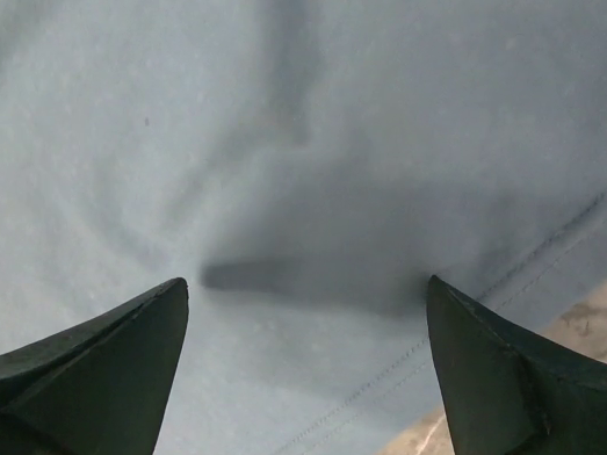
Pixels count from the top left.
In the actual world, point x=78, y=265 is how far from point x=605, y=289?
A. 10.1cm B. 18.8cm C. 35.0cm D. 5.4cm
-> B
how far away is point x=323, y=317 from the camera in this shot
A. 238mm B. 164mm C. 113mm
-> B
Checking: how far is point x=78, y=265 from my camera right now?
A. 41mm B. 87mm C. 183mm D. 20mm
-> C
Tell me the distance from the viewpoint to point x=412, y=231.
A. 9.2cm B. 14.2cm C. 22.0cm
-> B
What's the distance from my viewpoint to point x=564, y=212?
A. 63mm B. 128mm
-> B
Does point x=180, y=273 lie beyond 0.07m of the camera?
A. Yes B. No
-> A
